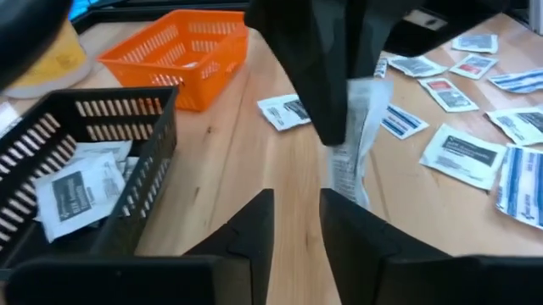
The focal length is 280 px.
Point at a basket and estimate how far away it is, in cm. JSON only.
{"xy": [185, 52], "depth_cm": 38.5}
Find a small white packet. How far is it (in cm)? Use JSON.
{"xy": [476, 64], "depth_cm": 33.2}
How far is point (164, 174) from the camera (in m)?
0.218
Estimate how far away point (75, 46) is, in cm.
33.9
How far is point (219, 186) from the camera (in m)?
0.216
